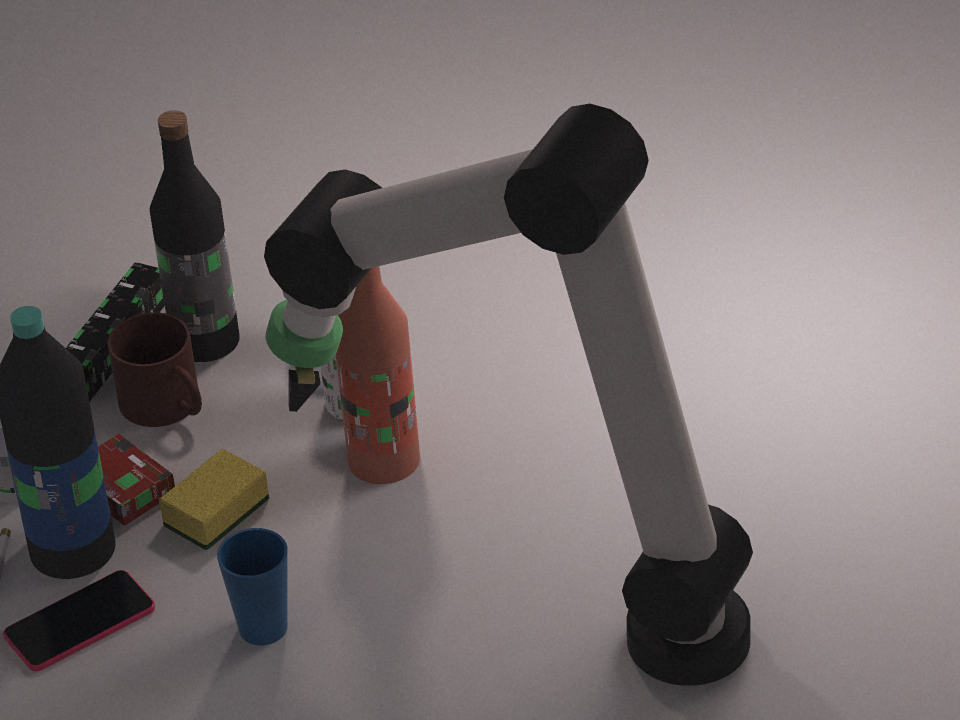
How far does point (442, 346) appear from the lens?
3289 millimetres

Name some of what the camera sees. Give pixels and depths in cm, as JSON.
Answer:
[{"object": "cup", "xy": [256, 583], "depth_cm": 289.5}, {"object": "mug", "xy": [154, 369], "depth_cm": 316.3}]

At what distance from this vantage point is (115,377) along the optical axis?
319.9cm

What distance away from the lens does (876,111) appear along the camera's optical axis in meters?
3.567

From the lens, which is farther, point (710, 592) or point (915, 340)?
point (915, 340)

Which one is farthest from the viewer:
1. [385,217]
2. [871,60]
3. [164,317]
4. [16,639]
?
[871,60]

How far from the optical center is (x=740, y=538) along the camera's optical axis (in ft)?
9.403

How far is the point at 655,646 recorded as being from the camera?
113.66 inches

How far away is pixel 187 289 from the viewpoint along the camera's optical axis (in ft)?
10.576

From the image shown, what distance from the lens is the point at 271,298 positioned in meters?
3.367

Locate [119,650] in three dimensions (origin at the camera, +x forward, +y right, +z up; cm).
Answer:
(297.0, -35.4, -28.6)

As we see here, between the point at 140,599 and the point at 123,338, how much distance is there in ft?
1.119

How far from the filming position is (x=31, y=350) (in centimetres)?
288.4

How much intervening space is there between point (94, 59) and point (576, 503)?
100.7 centimetres

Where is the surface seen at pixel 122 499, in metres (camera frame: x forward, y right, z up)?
(3.093, -0.366, -0.143)

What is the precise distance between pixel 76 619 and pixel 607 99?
3.303ft

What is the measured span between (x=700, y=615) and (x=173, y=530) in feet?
1.926

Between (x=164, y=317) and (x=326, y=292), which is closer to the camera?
(x=326, y=292)
